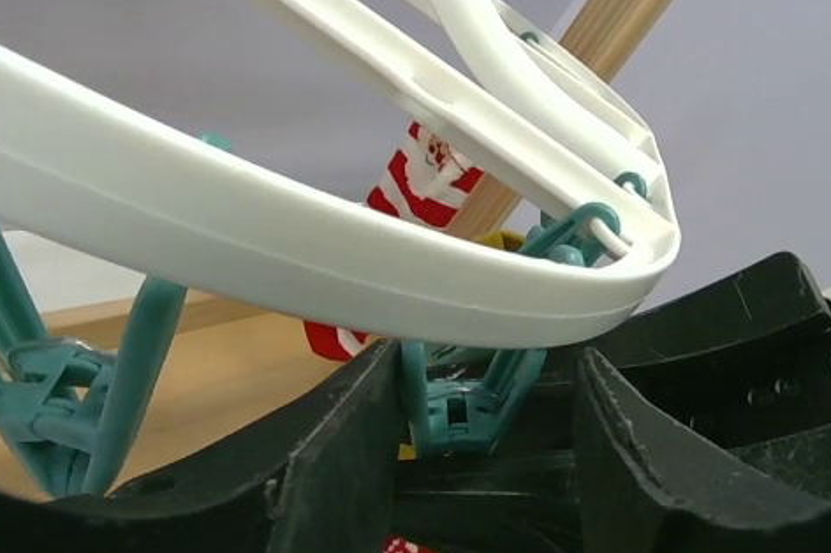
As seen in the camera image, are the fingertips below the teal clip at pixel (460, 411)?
No.
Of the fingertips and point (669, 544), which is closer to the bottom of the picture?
Point (669, 544) is closer to the bottom edge than the fingertips.
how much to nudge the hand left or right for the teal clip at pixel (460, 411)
6 millimetres left to line up with the teal clip at pixel (460, 411).
